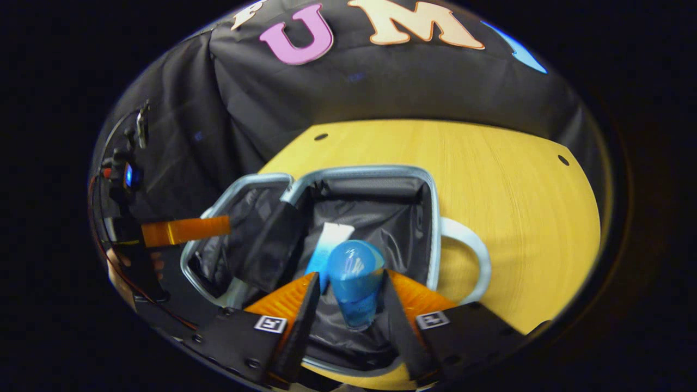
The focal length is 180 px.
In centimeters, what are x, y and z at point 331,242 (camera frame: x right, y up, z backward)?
(-2.9, -8.1, -29.0)

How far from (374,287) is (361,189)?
0.716 ft

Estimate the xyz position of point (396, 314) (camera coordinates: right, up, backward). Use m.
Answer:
(0.028, -0.076, -0.080)

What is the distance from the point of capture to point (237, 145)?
0.704 meters

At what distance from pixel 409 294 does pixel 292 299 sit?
77mm

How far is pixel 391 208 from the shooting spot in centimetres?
31.0

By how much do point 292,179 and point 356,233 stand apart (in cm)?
18.3

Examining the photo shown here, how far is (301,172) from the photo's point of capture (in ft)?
1.618

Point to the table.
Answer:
[512,190]

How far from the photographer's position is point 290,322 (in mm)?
65

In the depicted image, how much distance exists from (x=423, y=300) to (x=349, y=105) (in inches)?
26.78

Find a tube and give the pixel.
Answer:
[332, 245]

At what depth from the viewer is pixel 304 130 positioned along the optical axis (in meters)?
0.735

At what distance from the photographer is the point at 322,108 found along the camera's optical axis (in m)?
0.610

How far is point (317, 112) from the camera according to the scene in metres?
0.631

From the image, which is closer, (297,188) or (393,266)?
(393,266)

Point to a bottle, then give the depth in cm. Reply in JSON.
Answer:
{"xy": [354, 283], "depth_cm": 10.7}

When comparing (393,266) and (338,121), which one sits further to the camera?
(338,121)

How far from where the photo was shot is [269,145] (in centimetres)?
78.1

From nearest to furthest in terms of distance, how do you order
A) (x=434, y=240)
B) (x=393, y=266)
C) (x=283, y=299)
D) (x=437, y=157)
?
(x=283, y=299), (x=434, y=240), (x=393, y=266), (x=437, y=157)
